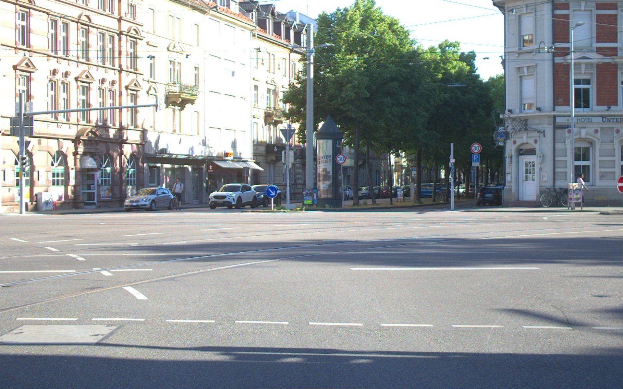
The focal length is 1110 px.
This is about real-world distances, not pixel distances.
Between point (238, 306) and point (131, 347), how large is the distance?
303cm

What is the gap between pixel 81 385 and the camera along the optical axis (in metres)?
7.66

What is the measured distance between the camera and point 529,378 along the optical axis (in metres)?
8.30

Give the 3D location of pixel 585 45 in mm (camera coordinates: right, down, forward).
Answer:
(14320, -7482, 57579)

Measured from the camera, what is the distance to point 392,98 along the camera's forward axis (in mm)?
68445

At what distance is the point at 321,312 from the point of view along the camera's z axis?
1186 centimetres

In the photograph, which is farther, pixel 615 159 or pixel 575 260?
pixel 615 159

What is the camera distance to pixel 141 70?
74581 millimetres

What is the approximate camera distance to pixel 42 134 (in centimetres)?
6247

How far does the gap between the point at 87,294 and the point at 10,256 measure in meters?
6.70

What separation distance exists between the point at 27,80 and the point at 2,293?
49655mm

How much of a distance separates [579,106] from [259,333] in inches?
1960

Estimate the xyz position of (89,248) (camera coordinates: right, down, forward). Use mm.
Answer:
(-4269, 1111, 21541)

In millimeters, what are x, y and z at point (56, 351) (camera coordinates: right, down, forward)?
(-2016, 1277, 8878)

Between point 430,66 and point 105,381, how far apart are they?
6348 cm

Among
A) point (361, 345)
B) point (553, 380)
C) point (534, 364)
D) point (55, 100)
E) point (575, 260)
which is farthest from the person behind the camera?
point (55, 100)

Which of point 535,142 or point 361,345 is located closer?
point 361,345

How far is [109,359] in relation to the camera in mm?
8591

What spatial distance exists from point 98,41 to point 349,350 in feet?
205

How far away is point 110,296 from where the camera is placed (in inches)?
512

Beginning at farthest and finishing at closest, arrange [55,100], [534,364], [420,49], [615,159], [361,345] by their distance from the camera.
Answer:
1. [420,49]
2. [55,100]
3. [615,159]
4. [361,345]
5. [534,364]

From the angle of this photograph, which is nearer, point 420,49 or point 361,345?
point 361,345

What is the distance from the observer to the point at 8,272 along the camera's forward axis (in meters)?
16.2
